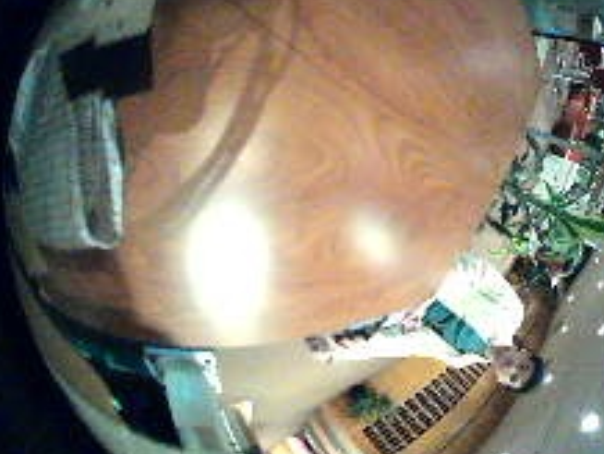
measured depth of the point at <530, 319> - 3.483 m
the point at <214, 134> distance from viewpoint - 0.129 m
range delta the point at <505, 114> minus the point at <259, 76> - 0.071 m
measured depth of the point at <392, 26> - 0.102 m
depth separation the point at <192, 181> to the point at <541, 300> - 3.201 m
